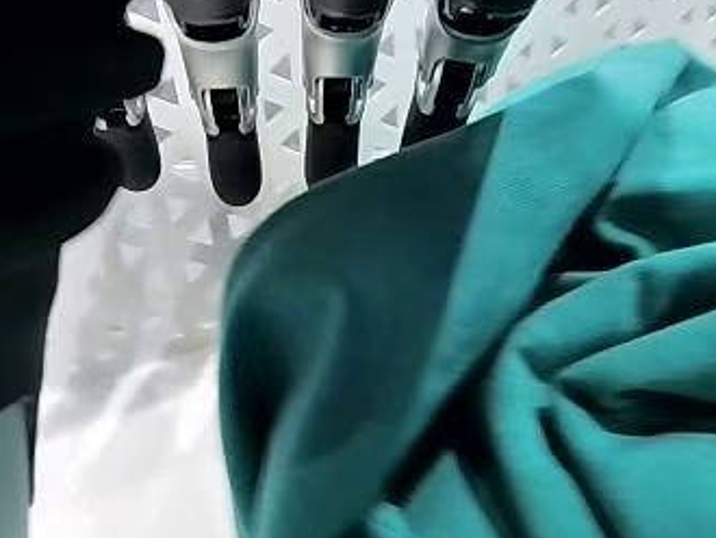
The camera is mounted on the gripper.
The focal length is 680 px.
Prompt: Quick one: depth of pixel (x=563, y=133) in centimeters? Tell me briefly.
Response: The camera is 12.8 cm from pixel (x=563, y=133).

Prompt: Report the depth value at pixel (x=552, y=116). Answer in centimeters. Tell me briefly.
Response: I'd say 12.9 cm.

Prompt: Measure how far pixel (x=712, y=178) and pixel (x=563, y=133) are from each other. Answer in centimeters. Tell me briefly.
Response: My estimate is 2.7 cm.

